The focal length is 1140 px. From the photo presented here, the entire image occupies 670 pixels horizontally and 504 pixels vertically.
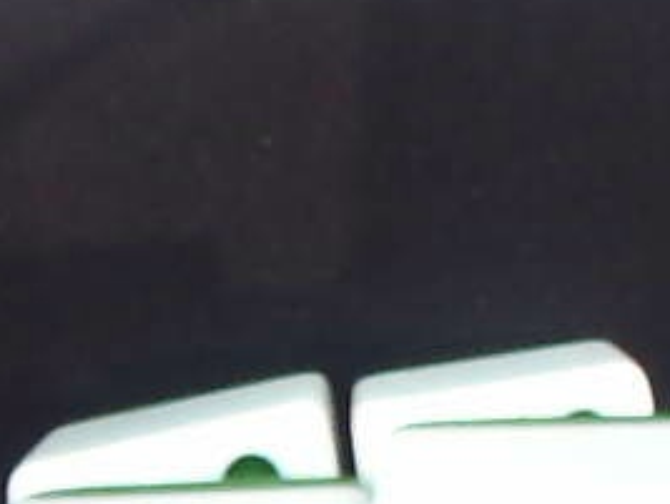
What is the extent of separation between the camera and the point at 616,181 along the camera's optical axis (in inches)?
5.54

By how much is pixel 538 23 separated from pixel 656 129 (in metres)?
0.020

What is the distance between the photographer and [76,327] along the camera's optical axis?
14.3cm

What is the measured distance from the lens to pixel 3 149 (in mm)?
141

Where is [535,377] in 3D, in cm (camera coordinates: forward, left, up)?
(12.4, -2.2, -1.4)

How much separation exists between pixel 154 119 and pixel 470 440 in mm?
63

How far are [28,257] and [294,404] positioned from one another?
40mm

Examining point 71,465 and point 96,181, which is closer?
point 71,465

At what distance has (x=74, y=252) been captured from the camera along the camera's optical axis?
0.142m

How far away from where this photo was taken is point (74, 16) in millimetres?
140

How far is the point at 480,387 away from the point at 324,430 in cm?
1.7

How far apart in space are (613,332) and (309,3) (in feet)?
0.184

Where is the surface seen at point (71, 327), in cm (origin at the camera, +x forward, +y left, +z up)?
(14.3, 3.1, -0.9)

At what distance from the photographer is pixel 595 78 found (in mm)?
140

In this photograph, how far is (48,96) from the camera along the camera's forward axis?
0.461 ft

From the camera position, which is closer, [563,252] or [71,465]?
[71,465]

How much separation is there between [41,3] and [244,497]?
0.070m

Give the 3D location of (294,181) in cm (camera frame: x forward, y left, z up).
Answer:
(14.1, 0.5, 0.9)

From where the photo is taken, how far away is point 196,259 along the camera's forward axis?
0.466 feet

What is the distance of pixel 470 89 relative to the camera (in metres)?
0.140
